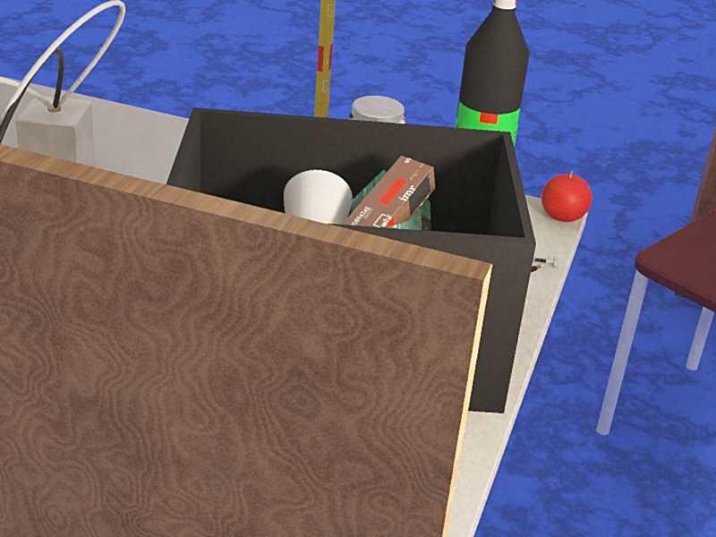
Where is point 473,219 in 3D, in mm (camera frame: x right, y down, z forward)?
(143, -61, 1370)

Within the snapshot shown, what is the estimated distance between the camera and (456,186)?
1346 mm

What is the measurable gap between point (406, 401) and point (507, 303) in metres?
0.461

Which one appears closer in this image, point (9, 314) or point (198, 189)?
point (9, 314)

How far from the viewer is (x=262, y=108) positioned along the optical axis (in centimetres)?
381.8

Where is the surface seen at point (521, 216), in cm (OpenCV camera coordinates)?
(17.0, -5.4, 114.2)

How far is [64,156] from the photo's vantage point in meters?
1.539

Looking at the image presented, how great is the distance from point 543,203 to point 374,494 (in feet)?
2.970

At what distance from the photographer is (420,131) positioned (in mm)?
1307

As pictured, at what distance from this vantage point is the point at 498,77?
1.485 metres

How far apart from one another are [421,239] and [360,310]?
43.2 centimetres

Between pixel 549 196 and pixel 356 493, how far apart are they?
0.894 m

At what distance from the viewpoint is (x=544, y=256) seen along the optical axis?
1505mm

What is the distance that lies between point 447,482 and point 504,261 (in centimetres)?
42.7

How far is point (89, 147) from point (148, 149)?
114 millimetres

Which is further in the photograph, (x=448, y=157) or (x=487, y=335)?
(x=448, y=157)

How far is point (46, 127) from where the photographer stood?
4.976 ft

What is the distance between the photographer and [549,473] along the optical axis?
7.731 feet

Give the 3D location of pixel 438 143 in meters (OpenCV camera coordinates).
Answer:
(0.096, -0.149, 1.315)

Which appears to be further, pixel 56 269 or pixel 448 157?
pixel 448 157

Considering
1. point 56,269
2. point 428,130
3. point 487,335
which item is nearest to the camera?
point 56,269

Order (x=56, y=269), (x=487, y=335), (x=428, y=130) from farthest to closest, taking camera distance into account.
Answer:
(x=428, y=130)
(x=487, y=335)
(x=56, y=269)

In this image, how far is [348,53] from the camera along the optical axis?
4316 millimetres
